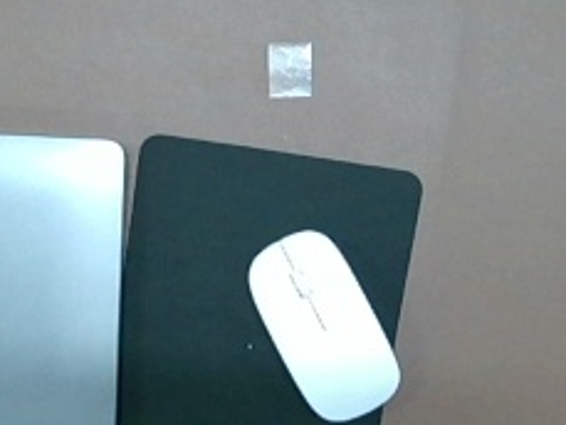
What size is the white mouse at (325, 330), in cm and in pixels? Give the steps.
True size ≈ 11.0 cm
Opposite edges: (280, 239), (366, 412)
Apparent size = √((366 − 280)² + (412 − 239)²) = 193 px
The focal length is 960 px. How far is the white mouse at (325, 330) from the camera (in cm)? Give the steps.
Depth = focal length × true size ÷ apparent size = 960 × 11.0 ÷ 193 = 54.7 cm
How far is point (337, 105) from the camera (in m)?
0.541
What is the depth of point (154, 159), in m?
0.550
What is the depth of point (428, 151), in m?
0.544
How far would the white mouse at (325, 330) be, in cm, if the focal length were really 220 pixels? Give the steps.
Depth = focal length × true size ÷ apparent size = 220 × 11.0 ÷ 193 = 12.5 cm
